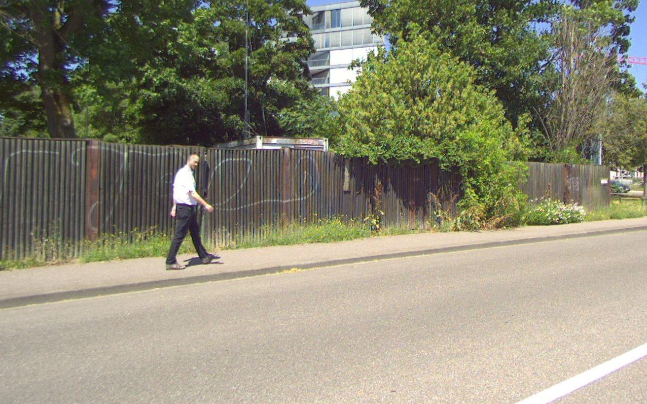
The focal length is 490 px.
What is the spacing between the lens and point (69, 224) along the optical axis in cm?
876

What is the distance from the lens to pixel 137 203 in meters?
9.38

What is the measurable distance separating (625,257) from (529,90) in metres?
16.4

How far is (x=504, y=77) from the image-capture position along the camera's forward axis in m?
20.0

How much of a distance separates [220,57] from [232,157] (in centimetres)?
1980

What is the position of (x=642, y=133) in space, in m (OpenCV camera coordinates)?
(23.03, -4.76, 33.72)

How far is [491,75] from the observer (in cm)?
2109

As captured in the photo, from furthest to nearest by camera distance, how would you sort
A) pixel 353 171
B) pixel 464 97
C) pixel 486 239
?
pixel 464 97
pixel 353 171
pixel 486 239

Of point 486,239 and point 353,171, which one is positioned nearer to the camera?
point 486,239

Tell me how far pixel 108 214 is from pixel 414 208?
25.8ft

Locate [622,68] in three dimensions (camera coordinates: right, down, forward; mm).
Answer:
(15675, -6685, 24305)

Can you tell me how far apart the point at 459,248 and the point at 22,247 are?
812 cm

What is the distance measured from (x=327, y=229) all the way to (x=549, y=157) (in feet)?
39.8

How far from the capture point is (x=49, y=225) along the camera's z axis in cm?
849

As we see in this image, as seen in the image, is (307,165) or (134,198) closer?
(134,198)

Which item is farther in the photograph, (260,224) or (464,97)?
(464,97)

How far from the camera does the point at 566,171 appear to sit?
18.1 m

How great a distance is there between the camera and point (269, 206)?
10979 millimetres

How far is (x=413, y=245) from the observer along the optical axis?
10.1 meters

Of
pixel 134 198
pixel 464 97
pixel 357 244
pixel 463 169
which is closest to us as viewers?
pixel 134 198

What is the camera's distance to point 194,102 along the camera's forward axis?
26.4m

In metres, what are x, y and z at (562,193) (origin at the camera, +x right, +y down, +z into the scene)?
(9.00, -0.31, 17.83)

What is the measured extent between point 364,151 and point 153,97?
18767mm
